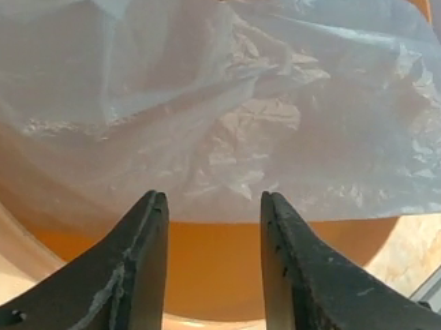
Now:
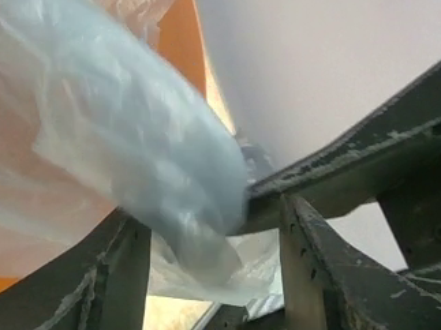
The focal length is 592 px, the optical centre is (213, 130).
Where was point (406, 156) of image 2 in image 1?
moved
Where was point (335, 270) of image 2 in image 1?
on the gripper
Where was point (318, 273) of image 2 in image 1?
on the gripper
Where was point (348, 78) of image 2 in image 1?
out of view
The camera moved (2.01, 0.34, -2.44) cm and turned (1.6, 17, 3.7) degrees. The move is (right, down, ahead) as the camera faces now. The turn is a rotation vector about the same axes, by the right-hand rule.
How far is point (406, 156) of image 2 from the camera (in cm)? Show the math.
Same point in image 1: it moved, so can't triangulate
Depth ≈ 16.1 cm
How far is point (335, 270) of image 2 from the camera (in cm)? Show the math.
Same point in image 1: it moves with the camera, so can't triangulate
Depth ≈ 9.4 cm
